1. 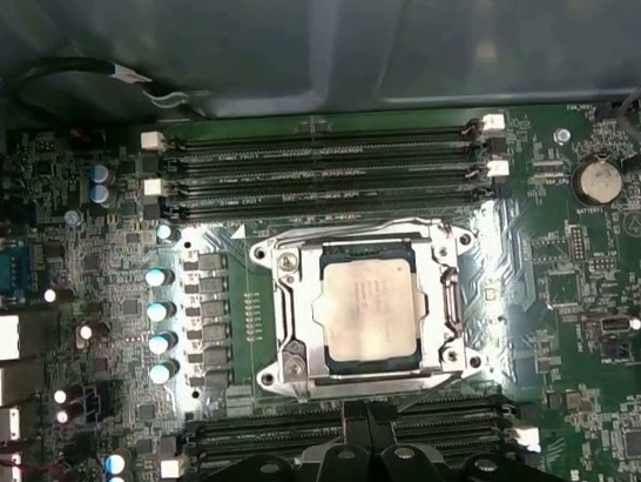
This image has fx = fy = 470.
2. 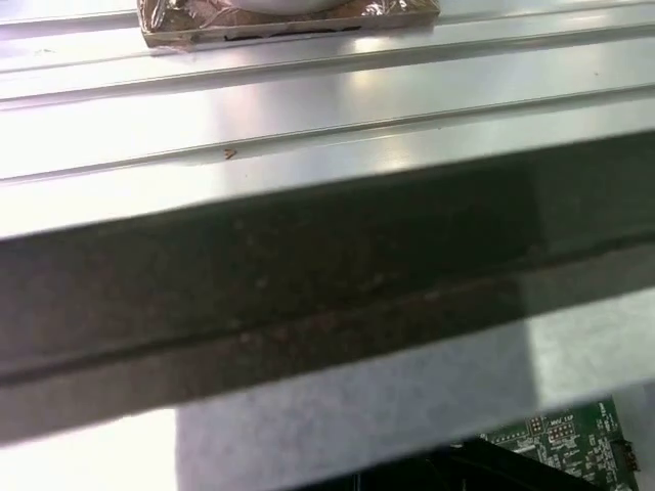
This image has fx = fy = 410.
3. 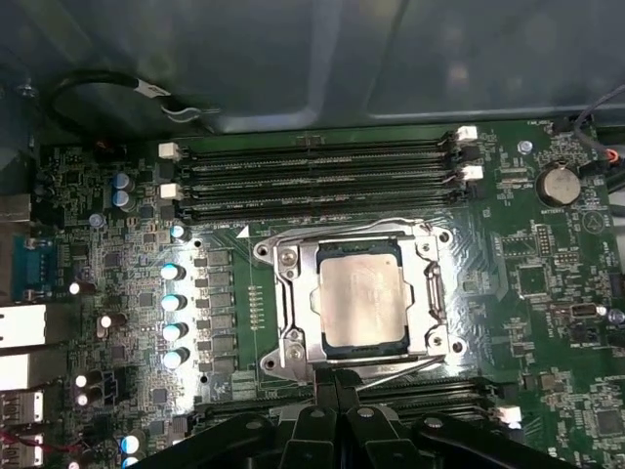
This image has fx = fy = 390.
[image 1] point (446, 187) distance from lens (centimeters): 21.4
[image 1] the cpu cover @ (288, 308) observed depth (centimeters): 20.5
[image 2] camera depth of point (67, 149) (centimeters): 19.7
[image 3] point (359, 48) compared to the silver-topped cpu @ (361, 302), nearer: point (359, 48)
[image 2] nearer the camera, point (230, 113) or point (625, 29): point (230, 113)
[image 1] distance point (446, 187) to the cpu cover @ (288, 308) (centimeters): 9.1
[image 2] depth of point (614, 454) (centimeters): 18.3
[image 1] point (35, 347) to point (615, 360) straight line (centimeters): 25.4
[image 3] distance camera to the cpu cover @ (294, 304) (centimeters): 18.8
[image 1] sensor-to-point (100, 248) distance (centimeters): 21.0
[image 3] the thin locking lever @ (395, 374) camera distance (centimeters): 19.0
